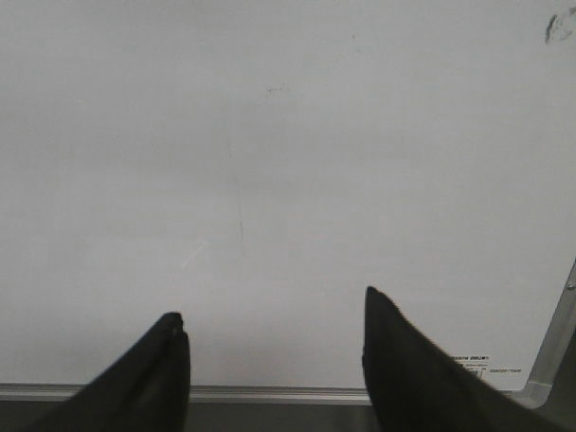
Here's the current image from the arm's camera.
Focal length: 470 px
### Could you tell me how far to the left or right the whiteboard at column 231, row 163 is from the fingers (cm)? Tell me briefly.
Just about 2.9 centimeters left.

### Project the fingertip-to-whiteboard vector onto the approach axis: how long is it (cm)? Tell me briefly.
Approximately 19.4 centimeters.

